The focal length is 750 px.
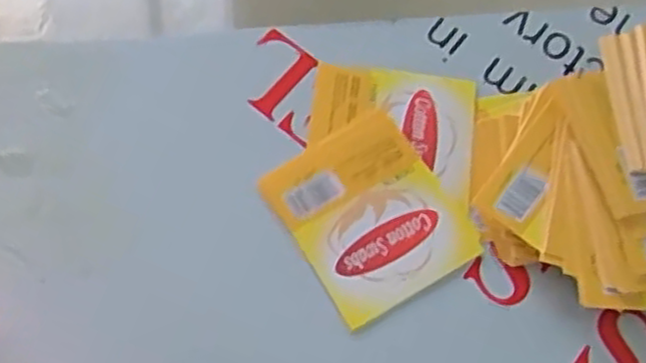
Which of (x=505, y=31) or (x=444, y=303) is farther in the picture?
(x=505, y=31)

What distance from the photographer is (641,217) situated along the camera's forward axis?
0.19 m

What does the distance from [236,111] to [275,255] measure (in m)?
0.04

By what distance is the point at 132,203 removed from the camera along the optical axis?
18.7cm

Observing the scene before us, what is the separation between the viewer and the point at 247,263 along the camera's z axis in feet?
0.61

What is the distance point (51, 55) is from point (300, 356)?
104mm

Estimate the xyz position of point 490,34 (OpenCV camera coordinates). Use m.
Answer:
(0.047, -0.042, 0.215)

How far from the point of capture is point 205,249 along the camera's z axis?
0.19 metres

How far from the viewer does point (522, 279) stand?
0.19 m

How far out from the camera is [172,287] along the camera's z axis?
183 millimetres

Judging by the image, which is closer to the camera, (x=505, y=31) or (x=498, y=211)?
(x=498, y=211)

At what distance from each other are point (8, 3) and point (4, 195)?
57 millimetres

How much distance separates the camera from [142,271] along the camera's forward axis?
18.3cm

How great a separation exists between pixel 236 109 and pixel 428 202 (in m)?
0.06

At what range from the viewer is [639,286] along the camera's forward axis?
184 millimetres

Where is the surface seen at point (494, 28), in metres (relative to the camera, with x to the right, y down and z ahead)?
(0.049, -0.044, 0.216)

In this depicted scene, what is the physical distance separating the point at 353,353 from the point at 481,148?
0.06 meters

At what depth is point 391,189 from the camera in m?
0.19

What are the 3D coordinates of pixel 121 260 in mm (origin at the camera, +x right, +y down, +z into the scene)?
(-50, 20, 184)
